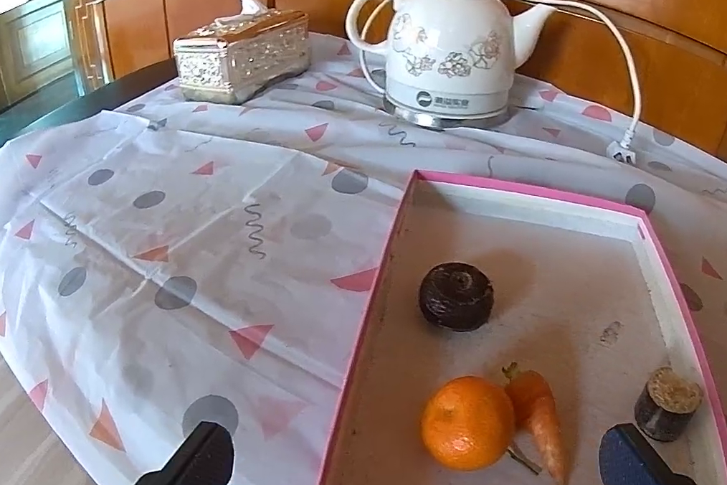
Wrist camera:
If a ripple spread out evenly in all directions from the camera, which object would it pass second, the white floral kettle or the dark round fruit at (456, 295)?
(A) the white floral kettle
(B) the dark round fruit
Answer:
(A)
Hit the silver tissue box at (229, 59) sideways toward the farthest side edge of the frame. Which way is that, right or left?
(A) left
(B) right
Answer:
(B)
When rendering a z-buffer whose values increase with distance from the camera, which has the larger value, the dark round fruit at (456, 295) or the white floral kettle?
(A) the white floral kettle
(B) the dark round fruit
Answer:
(A)
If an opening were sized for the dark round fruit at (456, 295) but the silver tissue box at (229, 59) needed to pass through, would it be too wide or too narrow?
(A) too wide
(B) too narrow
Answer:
(B)
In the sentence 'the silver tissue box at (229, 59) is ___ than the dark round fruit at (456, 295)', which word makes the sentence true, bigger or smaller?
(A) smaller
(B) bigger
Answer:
(B)
